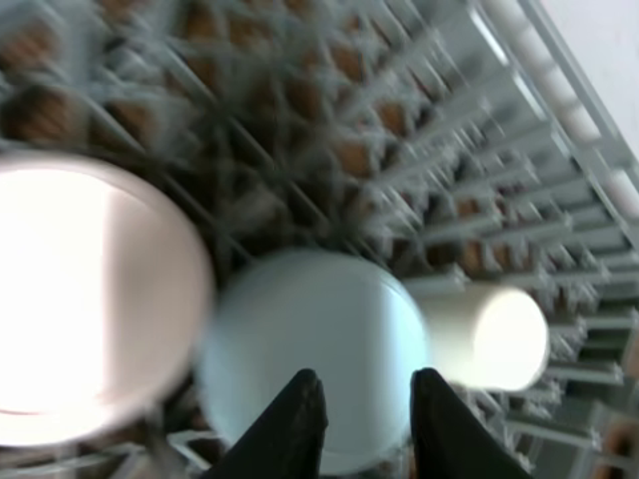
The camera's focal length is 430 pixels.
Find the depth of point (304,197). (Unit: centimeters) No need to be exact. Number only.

29

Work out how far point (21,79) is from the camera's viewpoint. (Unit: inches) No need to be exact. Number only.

9

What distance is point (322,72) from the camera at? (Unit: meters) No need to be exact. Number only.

0.32

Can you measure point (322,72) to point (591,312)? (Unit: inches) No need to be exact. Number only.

14

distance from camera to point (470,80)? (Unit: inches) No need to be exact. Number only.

15

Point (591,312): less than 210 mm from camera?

No.

